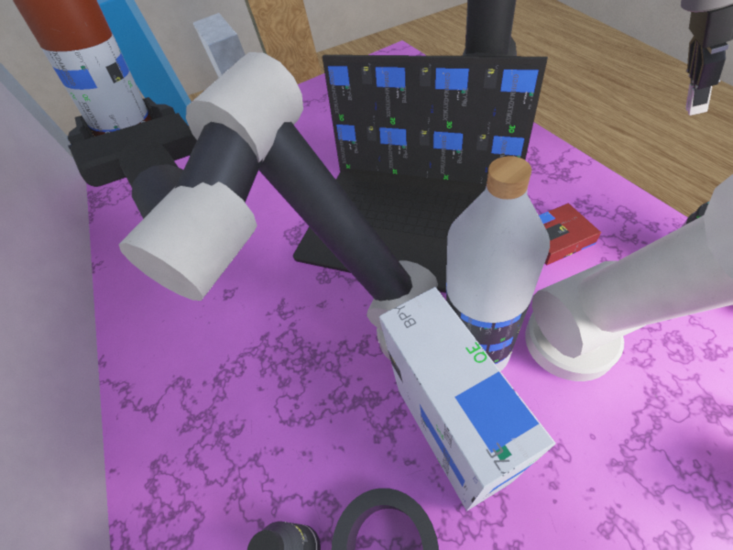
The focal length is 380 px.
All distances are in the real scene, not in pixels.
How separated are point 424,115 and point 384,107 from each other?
7.2cm

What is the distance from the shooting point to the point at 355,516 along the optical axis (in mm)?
394

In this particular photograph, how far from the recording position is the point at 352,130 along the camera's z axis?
2.316 ft

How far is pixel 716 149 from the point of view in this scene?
1913 millimetres

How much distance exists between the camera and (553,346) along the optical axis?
18.08 inches

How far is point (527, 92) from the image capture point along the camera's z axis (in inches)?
21.94

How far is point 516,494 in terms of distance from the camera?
42.3 cm

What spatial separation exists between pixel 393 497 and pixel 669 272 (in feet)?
1.078

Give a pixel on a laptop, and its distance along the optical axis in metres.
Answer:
[422, 142], 0.671 metres

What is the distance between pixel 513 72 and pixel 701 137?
2143 millimetres

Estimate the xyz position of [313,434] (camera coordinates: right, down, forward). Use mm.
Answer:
(-69, 209, 495)

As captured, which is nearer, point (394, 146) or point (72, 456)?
point (72, 456)

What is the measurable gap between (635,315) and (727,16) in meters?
0.418

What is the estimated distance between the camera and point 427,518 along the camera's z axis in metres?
0.383

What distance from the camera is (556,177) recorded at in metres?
0.691

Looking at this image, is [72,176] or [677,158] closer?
[72,176]

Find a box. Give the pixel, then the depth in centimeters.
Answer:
(567, 232), 58.1 centimeters

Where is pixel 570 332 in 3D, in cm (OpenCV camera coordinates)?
(22.2, 6.2, 41.2)

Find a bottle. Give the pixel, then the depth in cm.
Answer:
[497,258], 31.0 cm

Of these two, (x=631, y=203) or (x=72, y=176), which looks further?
(x=72, y=176)
